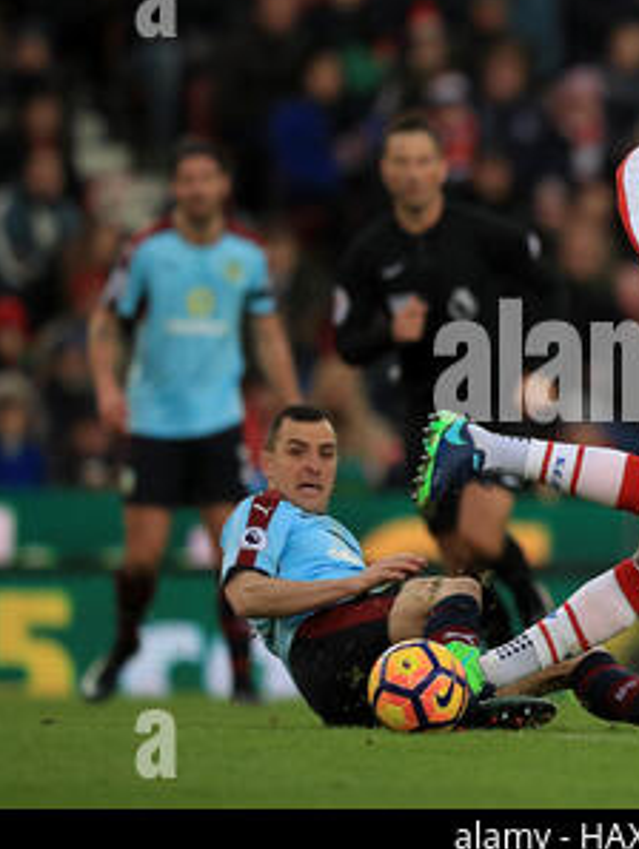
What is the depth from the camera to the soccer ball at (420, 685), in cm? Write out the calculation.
Edges: (366, 692), (473, 692)
True size across the line of sight ≈ 32.5 cm
Apparent size = 473 − 366 = 107 px
Focal length ≈ 2510 px
Distance from the camera = focal length × true size / apparent size = 2510 × 32.5 / 107 = 762.4 cm
